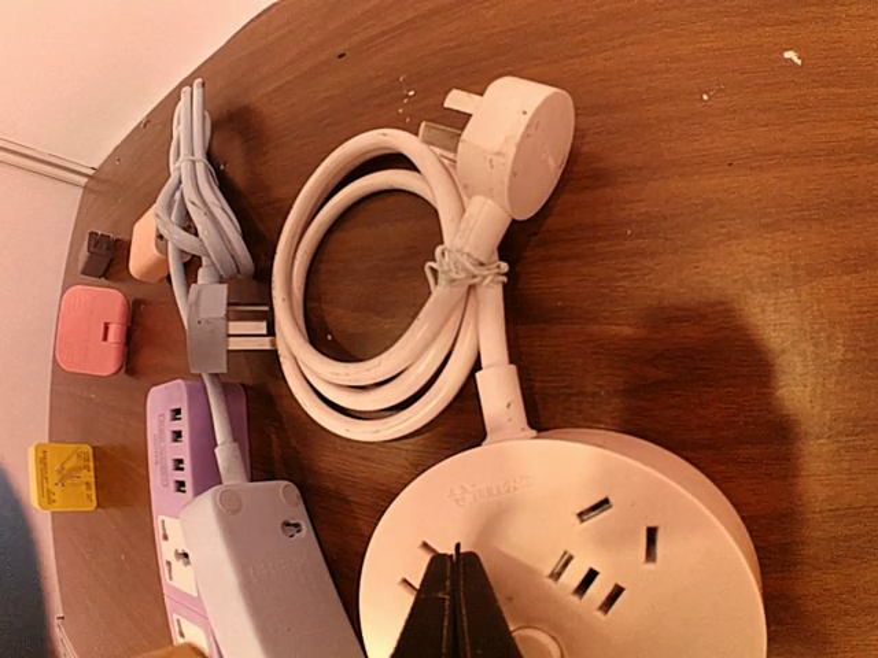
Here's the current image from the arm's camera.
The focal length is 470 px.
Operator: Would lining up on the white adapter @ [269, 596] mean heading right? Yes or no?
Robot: no
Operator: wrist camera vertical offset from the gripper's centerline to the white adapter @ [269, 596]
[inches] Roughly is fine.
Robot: Around 2 in down, I think.
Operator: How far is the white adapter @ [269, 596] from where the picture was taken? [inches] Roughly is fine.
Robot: Roughly 5 in.
